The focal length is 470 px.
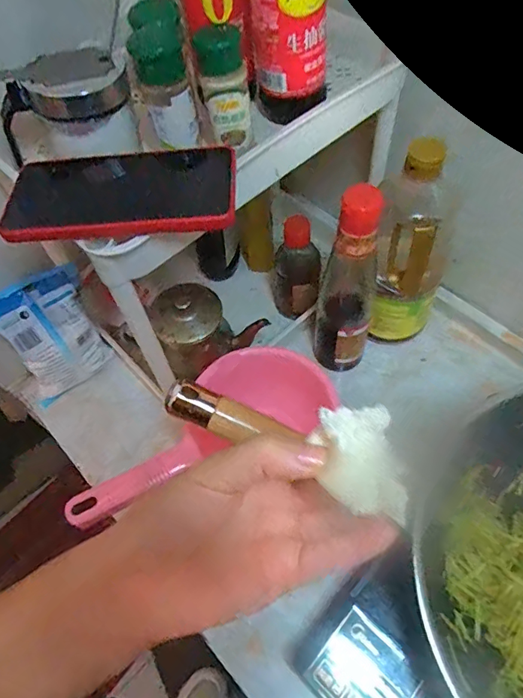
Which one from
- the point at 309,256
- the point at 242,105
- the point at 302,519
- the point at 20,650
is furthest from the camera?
the point at 309,256

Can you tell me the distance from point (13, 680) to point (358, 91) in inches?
17.38

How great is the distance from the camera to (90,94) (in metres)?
0.337

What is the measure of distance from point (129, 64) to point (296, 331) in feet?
1.133

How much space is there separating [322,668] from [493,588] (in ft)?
0.512

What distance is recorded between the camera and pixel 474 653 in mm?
372

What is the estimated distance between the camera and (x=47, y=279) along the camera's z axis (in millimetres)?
513

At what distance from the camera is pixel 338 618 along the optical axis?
412 millimetres

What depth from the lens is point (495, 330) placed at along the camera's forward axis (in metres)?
0.584

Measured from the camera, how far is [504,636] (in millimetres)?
379

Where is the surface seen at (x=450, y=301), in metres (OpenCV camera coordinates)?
(0.238, -0.060, 0.594)

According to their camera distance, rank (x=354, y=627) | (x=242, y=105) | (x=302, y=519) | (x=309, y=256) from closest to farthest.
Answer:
(x=302, y=519)
(x=242, y=105)
(x=354, y=627)
(x=309, y=256)

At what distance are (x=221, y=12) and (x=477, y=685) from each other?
562 millimetres

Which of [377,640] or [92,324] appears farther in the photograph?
[92,324]

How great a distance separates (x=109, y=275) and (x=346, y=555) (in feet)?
0.789

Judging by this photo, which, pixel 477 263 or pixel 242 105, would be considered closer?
pixel 242 105

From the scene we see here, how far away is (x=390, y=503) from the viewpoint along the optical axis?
196mm

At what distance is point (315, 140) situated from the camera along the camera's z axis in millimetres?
398

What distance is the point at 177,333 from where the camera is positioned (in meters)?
0.513

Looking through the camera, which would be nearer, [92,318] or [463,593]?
[463,593]

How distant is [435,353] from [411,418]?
0.088 m

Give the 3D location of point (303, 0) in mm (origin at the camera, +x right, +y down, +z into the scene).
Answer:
(31, -262, 357)

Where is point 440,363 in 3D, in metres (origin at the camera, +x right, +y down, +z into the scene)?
(0.227, 0.018, 0.598)
